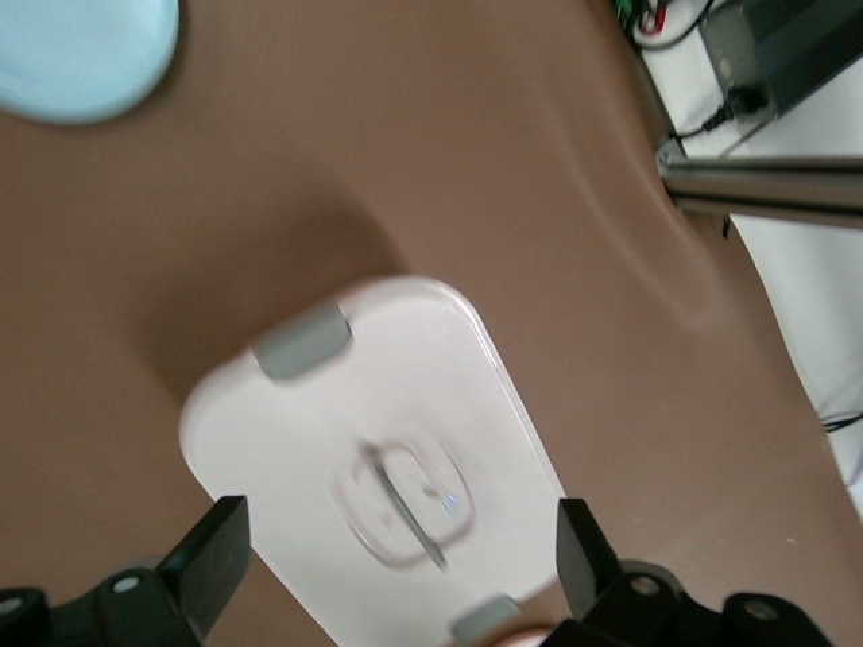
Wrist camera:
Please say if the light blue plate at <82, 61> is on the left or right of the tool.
Left.

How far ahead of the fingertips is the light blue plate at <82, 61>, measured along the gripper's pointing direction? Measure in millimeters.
261 millimeters.

